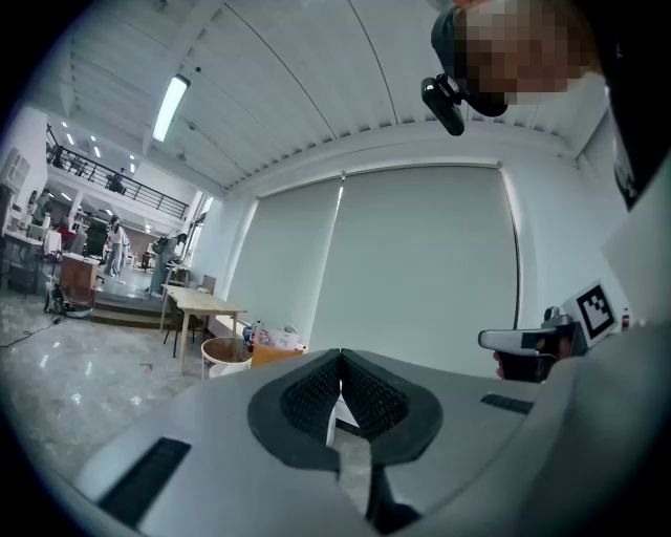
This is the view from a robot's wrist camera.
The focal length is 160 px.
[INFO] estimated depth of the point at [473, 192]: 1098 millimeters.
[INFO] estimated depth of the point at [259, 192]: 2423 millimeters.
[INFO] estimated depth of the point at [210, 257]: 2657 millimeters.
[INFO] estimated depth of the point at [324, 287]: 1581 millimeters.
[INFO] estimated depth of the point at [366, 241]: 1482 millimeters.
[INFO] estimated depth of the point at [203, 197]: 5092 millimeters.
